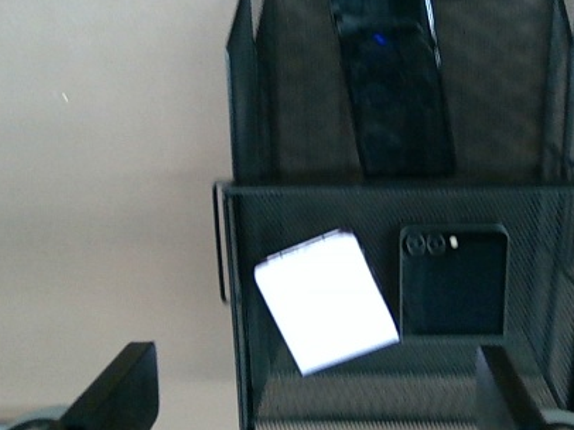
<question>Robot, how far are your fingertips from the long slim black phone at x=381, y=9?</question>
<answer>about 27.5 cm</answer>
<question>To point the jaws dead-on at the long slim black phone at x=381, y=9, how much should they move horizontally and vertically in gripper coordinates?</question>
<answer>right 2.9 cm and up 13.9 cm</answer>
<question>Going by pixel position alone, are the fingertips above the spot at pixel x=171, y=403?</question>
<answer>yes</answer>
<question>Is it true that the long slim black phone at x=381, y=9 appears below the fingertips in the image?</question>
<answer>no</answer>
